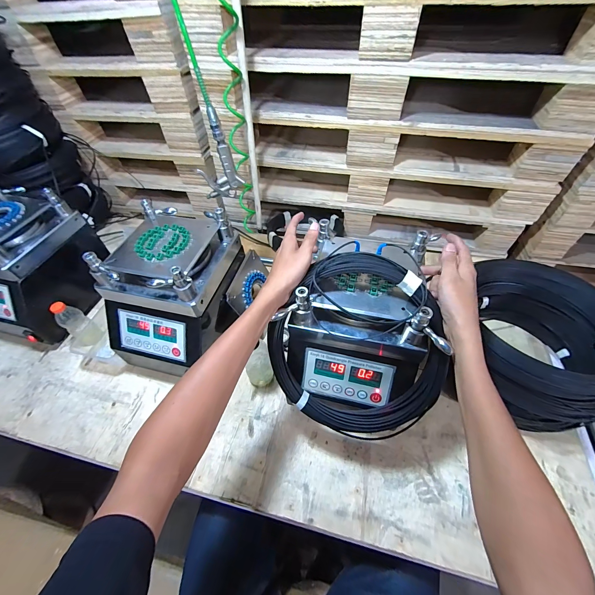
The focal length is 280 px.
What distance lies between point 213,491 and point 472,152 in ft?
3.676

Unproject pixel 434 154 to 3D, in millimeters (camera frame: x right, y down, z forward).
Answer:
(422, -443, 857)

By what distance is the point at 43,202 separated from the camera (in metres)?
0.660

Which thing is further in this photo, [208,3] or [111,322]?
[208,3]

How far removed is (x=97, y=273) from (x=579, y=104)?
1.079m

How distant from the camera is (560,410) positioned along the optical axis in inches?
18.34

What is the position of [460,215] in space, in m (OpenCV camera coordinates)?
(0.521, -0.262, 0.886)

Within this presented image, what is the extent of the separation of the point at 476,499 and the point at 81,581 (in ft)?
1.247

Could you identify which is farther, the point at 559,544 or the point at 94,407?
the point at 94,407

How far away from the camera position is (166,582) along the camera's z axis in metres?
0.538

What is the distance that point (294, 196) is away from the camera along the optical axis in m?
0.974

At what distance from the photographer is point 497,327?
0.699 meters

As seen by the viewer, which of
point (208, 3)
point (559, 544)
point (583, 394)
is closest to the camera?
point (559, 544)

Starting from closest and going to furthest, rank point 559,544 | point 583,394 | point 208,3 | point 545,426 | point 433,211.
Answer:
point 559,544 → point 583,394 → point 545,426 → point 208,3 → point 433,211

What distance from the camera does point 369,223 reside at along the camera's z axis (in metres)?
0.976

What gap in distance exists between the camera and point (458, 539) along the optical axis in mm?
454

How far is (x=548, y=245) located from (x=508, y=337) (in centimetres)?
43.1

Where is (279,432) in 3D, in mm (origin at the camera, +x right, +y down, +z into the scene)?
(-38, 279, 575)

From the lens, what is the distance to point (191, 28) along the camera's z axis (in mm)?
686

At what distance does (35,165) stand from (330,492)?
1187 mm

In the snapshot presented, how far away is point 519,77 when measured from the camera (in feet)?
1.988

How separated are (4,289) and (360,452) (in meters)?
0.848

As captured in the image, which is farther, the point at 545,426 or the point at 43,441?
the point at 43,441
